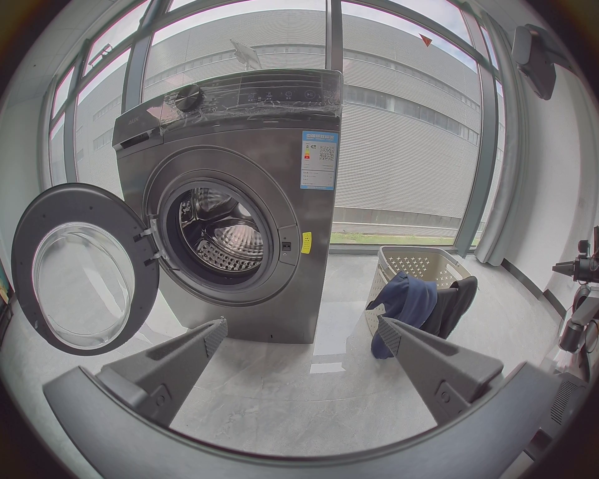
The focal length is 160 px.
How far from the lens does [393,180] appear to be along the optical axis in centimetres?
105.1

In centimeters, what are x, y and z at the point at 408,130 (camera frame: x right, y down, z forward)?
(78.3, -77.9, 87.4)

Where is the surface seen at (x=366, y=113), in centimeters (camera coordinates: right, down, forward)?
(44.6, -82.7, 84.7)

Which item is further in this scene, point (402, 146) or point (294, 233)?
point (402, 146)

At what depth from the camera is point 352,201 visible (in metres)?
1.133

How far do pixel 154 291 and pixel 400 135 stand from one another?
154.7 centimetres

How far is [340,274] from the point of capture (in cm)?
102.1

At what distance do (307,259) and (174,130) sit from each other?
1.386 feet

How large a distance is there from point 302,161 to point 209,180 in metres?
0.201

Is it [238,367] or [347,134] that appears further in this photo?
[347,134]

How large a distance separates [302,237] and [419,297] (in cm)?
38.1

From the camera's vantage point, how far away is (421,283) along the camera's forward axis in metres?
0.394

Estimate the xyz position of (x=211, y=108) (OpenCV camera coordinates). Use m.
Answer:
(-0.166, -0.249, 0.231)

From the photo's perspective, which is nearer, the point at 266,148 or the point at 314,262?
the point at 266,148

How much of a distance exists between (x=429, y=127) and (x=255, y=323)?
64.28 inches

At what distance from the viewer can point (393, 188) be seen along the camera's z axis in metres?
1.081

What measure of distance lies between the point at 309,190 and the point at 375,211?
1.038 meters

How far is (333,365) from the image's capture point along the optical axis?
514mm

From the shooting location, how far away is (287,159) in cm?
28.7

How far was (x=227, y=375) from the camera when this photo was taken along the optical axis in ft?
1.482

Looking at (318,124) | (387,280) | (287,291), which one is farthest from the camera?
(387,280)

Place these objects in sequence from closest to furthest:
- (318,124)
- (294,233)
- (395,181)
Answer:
(318,124) → (294,233) → (395,181)

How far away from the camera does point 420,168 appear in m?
1.001
